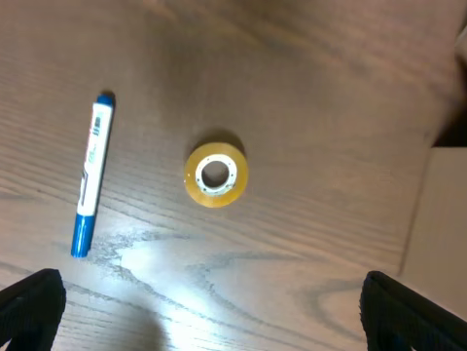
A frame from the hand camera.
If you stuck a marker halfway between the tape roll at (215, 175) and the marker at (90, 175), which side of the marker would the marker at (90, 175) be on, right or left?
Left.
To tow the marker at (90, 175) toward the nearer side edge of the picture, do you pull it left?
Yes.
